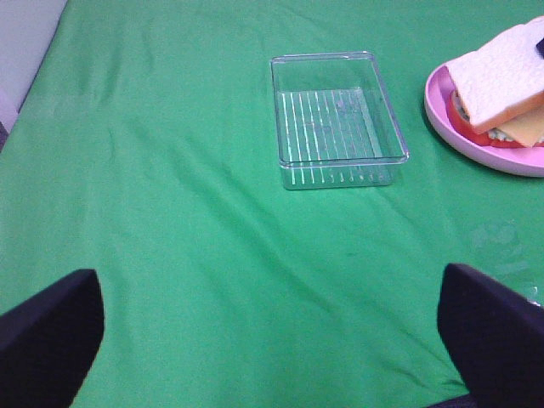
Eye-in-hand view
Q1. Along the approach direction, how far is the green cloth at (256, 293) past the fingertips? Give it in millimetres.
A1. About 222 millimetres

Q2. sideways move needed to align with the green cloth? Give it in millimetres.
A2. Left 10 millimetres

